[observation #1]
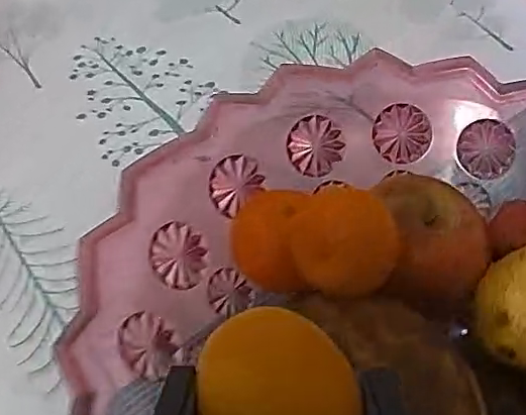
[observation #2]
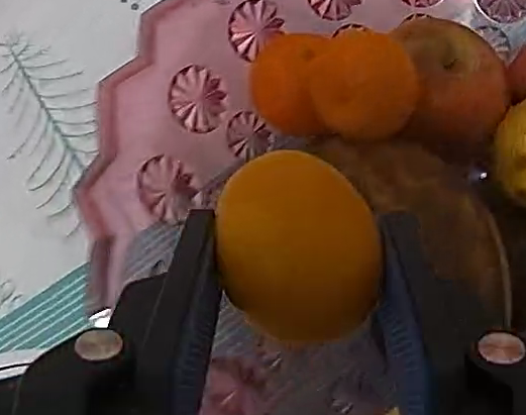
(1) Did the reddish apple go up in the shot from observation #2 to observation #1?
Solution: no
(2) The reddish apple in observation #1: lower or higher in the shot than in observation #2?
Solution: lower
